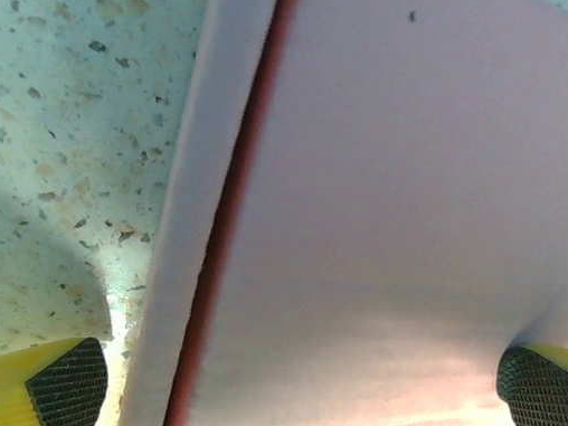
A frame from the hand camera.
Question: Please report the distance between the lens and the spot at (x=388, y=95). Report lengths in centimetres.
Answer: Its depth is about 8.8 centimeters.

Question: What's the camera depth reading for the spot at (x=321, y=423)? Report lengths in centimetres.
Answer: Approximately 11.2 centimeters.

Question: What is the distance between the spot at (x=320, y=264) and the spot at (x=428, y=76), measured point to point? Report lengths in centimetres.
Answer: 4.6 centimeters or so.

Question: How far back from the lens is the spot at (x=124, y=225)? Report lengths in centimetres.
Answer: It's 9.3 centimeters away.

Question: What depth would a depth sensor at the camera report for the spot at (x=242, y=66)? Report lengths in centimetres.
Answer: Approximately 8.0 centimeters.

